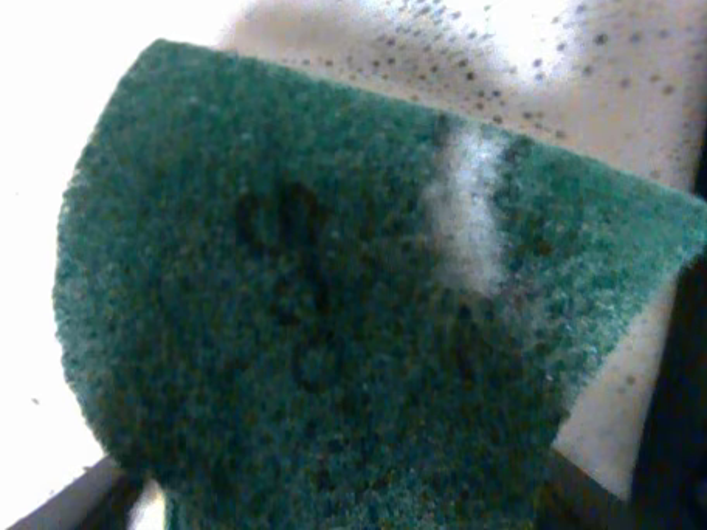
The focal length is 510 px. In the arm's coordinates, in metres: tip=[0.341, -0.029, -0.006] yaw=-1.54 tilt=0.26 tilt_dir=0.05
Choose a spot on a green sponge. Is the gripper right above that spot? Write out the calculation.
Green sponge: pixel (351, 329)
Going straight down, the gripper lands at: (330, 422)
Error right in the picture ≈ 0.003 m
Error up in the picture ≈ 0.029 m
Picture right, in the arm's axes = (cos(yaw), sin(yaw)) = (cos(-1.54), sin(-1.54)) = (0.031, -1.000)
Picture up, in the arm's axes = (-sin(yaw), cos(yaw)) = (1.000, 0.031)
Move = error right × picture right + error up × picture up = 0.003 × (0.031, -1.000) + 0.029 × (1.000, 0.031) = (0.029, -0.002) m
Target = tip + move = (0.341, -0.029) + (0.029, -0.002) = (0.370, -0.031) m
Distance to move = √(0.029² + (-0.002)²) = 0.029 m
Lined up (within 0.02 m)? 0.029 ≥ 0.02, so no
